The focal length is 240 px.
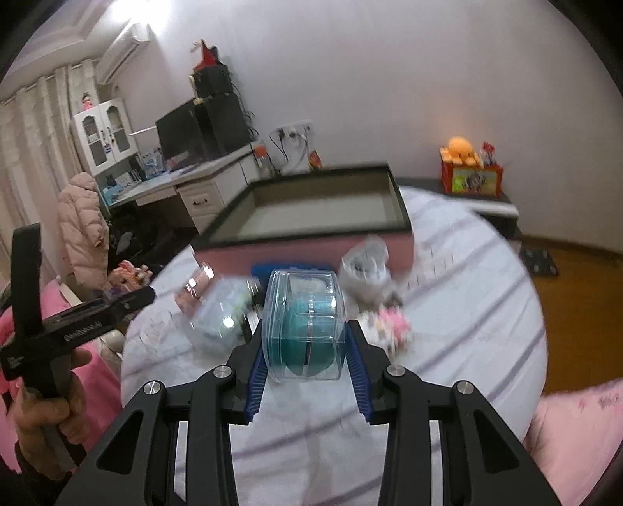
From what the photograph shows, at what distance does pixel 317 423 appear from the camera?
0.152 metres

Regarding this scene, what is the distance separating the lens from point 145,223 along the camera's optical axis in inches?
65.02

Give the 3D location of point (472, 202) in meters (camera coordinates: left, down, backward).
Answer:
(-0.779, -0.303, -0.909)

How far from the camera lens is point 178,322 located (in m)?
0.267

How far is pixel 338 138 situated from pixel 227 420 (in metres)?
1.444

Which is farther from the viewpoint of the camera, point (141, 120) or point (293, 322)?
point (141, 120)

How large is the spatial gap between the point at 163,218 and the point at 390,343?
2.713 m

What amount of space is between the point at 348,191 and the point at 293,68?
1.163m

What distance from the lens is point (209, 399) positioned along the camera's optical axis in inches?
2.38

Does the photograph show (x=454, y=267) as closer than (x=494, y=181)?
Yes

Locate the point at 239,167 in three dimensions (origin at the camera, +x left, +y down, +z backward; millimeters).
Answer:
(385, -568, -1251)

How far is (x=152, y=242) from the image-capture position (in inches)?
66.75

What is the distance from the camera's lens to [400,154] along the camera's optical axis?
3.884ft

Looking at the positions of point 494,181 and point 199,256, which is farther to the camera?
point 494,181

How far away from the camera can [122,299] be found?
16.3 cm

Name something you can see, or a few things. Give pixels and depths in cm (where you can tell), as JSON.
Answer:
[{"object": "copper cup", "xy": [194, 292], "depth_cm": 25.6}, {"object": "clear lidded box", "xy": [218, 315]}]

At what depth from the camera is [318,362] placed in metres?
0.098

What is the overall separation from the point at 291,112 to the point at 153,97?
52.80 inches
